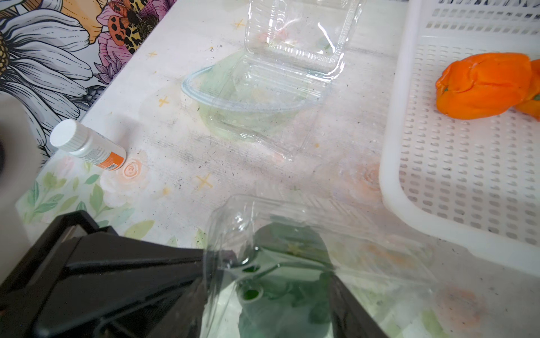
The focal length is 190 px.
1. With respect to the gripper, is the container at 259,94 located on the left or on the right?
left
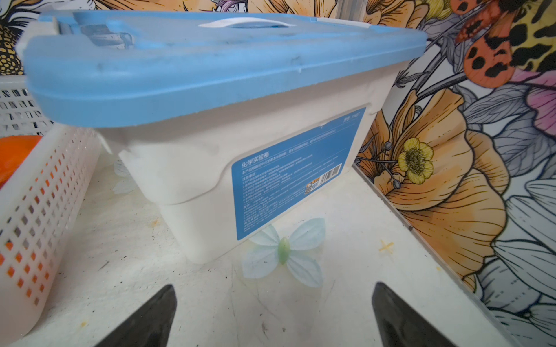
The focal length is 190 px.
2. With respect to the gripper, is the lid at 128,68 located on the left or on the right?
left
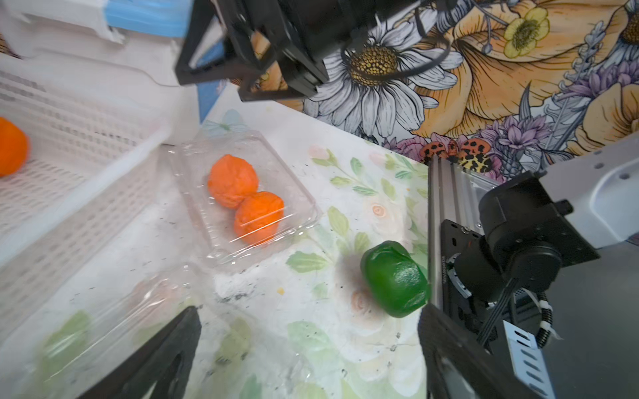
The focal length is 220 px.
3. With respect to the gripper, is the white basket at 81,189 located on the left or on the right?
left
